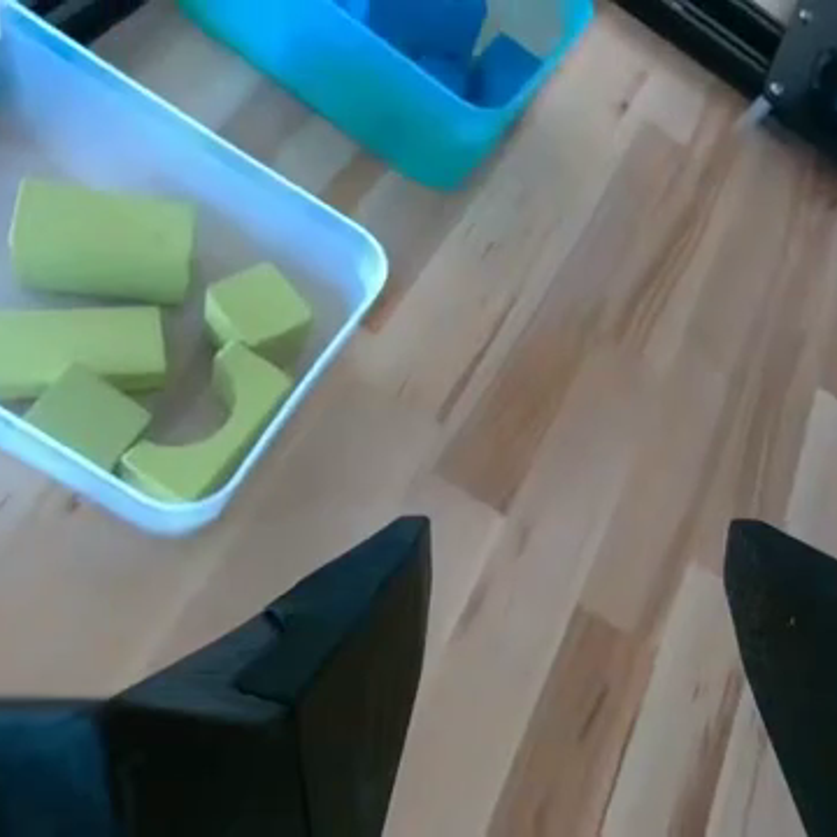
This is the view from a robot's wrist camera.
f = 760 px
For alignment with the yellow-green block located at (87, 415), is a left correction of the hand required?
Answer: Yes
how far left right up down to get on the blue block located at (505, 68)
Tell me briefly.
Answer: Slide 1 in to the left and 4 in up.
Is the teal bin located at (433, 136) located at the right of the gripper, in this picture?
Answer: No
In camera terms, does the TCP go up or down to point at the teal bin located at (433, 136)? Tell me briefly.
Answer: Looks like up.
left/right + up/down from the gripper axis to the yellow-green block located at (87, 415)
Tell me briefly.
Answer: Shift 6 in to the left and 1 in down.
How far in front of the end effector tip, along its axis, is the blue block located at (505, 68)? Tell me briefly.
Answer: Looks like 14 in.
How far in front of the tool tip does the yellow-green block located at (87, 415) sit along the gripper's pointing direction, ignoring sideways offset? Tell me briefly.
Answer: Close to 5 in.
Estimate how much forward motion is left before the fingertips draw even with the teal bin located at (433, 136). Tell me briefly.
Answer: Something like 11 in.
